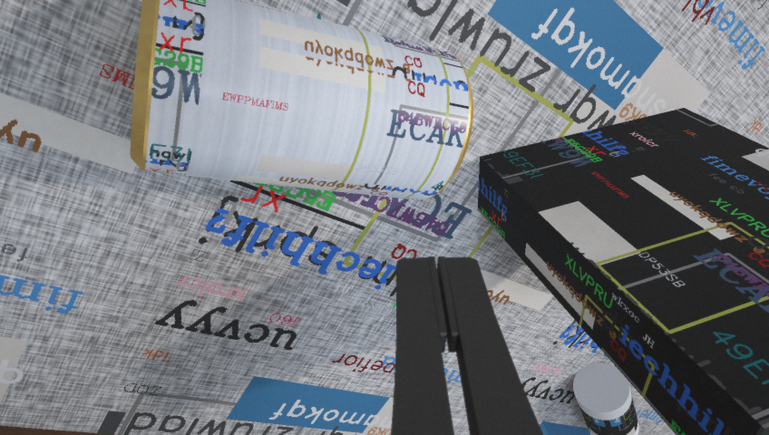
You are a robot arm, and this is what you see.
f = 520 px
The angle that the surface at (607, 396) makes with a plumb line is 0°.
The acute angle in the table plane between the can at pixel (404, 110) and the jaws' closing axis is 17°.
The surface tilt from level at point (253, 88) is 23°.
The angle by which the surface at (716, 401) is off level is 90°.
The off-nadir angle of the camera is 38°.
